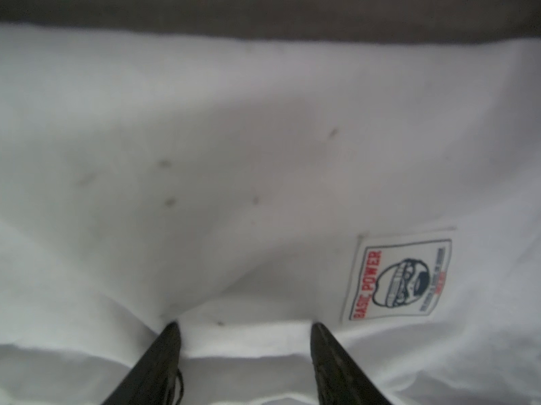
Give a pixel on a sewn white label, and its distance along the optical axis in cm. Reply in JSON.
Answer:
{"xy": [400, 277], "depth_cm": 9.3}

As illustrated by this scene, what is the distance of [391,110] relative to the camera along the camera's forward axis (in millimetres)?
73

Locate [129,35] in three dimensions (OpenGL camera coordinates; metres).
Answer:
(-0.038, 0.041, -0.058)

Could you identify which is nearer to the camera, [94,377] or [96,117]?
[96,117]

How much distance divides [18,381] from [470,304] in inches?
7.56

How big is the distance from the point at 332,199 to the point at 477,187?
0.049 meters

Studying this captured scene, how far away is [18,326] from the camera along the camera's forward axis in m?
0.080

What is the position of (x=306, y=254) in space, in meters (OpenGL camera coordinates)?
(0.013, -0.018, -0.087)

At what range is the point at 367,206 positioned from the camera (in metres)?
0.083

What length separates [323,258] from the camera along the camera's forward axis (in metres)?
0.087

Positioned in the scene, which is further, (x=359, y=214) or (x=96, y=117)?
(x=359, y=214)

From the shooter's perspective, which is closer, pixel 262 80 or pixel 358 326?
pixel 262 80

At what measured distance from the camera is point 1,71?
5.5 cm

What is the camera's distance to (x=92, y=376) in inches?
3.65

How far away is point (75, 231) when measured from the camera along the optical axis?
0.234 ft

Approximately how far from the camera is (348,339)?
101 millimetres

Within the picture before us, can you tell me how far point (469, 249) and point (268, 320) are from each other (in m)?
0.081
